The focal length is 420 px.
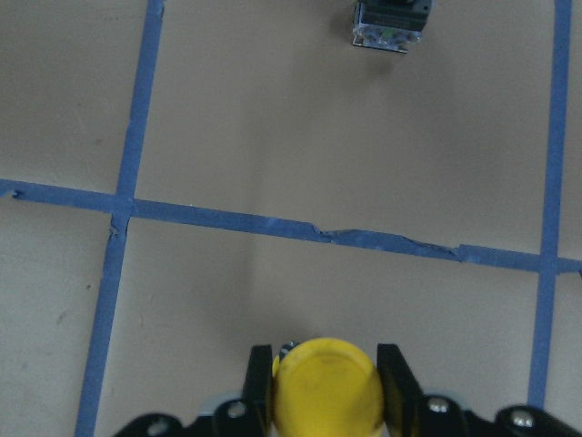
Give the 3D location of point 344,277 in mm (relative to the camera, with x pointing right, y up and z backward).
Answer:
(28, -31, -230)

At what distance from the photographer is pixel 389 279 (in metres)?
0.23

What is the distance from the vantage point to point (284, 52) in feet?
0.77

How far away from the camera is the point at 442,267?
23.1 cm

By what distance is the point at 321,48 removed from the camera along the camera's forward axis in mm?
236

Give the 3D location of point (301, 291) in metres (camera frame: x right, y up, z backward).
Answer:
(0.005, -0.039, -0.229)

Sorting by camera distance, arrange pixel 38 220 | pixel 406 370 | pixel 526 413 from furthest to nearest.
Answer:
pixel 38 220 > pixel 406 370 > pixel 526 413

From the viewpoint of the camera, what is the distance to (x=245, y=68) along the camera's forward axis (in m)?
0.23

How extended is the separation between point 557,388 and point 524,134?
14.1cm

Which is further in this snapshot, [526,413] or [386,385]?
[386,385]

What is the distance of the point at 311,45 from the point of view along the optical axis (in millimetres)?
236

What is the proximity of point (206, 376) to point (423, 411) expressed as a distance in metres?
0.14

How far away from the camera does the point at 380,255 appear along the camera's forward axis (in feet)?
0.76

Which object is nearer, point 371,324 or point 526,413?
point 526,413

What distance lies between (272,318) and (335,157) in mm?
94

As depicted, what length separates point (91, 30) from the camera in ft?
0.76

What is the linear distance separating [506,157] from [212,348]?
19.3cm
